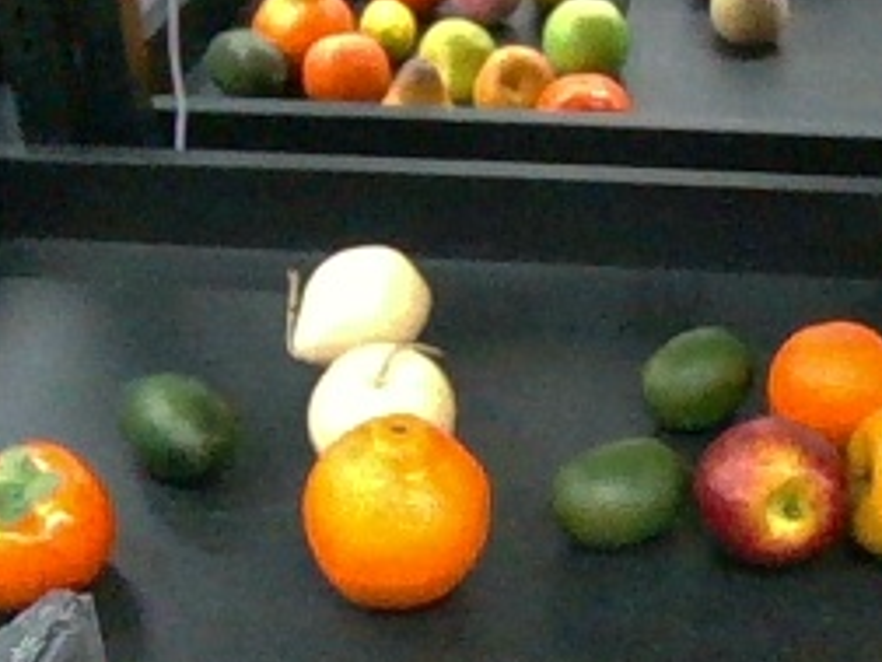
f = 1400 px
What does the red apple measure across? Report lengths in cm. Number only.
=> 8.0
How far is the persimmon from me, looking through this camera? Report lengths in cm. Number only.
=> 70.5
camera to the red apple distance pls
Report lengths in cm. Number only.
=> 73.9
